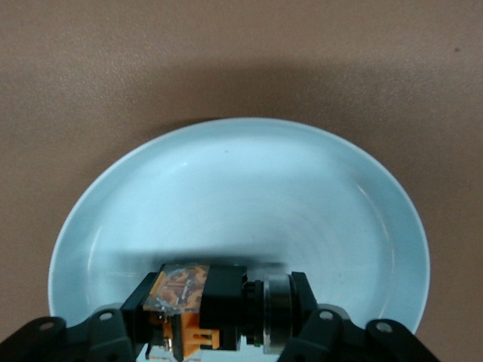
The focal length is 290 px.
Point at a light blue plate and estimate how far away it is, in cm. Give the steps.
Position in the image: (252, 191)
Edge pixels: (66, 220), (421, 226)
Span in pixels = √((421 − 66)² + (226 − 220)²) = 355 px
True span ≈ 16.1 cm
Depth = focal length × true span ÷ span in pixels = 290 × 16.1 ÷ 355 = 13.2 cm
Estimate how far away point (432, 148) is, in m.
0.150
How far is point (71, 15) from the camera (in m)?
0.120
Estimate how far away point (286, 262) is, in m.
0.158
